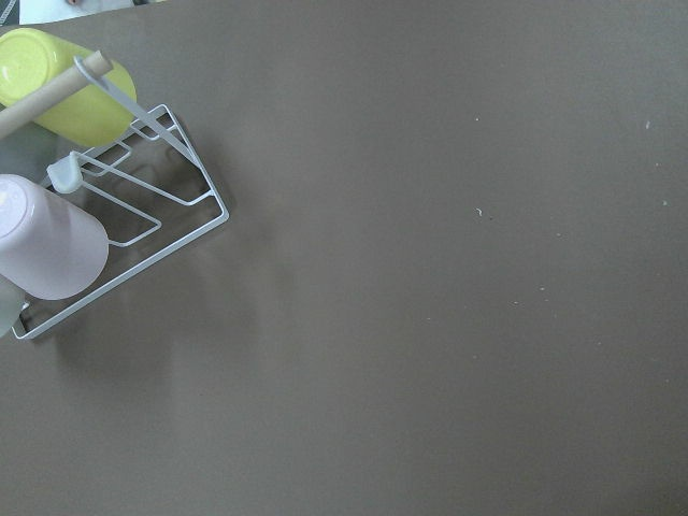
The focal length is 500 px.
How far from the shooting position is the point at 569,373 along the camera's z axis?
41.4 cm

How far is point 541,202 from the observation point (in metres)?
0.438

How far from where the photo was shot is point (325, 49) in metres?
0.485

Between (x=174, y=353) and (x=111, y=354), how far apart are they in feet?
0.202

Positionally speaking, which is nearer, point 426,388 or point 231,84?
point 426,388

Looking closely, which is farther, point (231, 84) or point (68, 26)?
point (68, 26)

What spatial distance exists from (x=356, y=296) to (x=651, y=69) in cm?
33.3

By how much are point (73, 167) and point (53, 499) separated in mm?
316

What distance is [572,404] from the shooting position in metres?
0.410

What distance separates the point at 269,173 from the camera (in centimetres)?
47.2

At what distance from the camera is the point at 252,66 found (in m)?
0.491

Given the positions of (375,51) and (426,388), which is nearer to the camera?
(426,388)

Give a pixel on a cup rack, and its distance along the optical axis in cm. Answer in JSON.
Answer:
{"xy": [119, 235], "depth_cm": 47.8}

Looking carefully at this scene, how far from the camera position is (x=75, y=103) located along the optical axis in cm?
35.8

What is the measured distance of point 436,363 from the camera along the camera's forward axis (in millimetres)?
427

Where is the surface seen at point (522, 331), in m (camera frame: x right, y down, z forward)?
(0.151, 0.060, 0.423)

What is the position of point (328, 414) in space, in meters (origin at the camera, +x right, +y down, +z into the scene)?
(-0.014, 0.132, 0.431)

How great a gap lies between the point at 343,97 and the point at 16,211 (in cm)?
28.8
